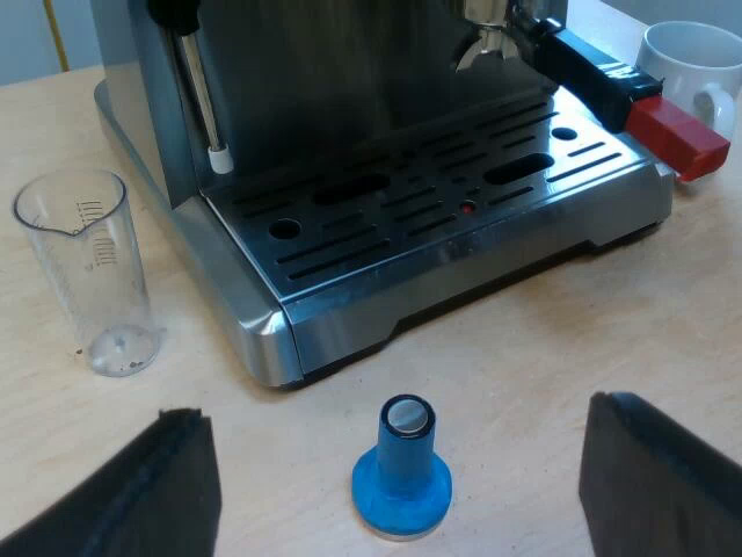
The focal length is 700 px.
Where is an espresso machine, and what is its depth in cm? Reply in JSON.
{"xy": [354, 163], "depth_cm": 47.3}
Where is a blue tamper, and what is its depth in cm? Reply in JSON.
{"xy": [400, 478], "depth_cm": 32.3}
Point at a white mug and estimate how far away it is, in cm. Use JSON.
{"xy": [681, 63], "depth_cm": 51.0}
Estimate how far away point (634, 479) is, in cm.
9.9
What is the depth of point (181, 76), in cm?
38.6
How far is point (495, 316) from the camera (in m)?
0.451
